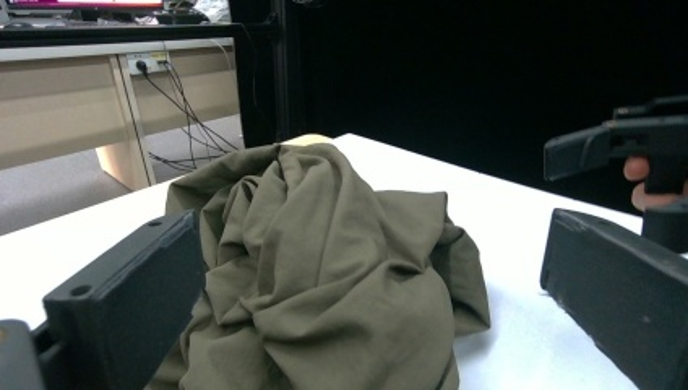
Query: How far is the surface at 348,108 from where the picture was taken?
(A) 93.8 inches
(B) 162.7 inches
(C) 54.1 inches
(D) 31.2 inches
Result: C
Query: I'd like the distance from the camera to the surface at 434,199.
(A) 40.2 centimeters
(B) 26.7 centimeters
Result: B
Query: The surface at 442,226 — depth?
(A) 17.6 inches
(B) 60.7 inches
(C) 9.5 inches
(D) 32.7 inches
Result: C
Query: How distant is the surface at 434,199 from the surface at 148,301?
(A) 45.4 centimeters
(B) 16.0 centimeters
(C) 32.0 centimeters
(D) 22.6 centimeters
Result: D
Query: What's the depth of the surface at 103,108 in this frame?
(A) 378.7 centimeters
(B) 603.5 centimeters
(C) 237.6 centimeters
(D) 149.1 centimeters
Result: D
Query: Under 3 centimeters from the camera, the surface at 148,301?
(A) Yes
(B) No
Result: B
